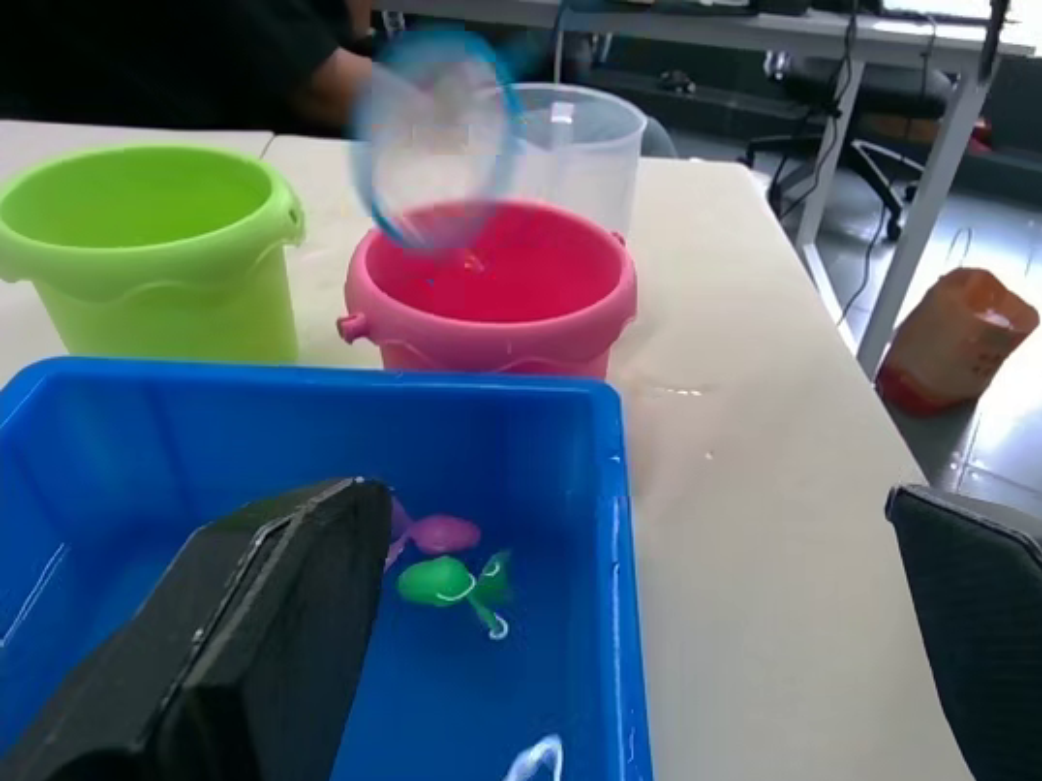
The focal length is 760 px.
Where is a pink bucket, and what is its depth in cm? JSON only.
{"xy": [535, 260], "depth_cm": 31.7}
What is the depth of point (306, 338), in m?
0.374
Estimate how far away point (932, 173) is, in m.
1.206
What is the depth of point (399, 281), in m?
0.296
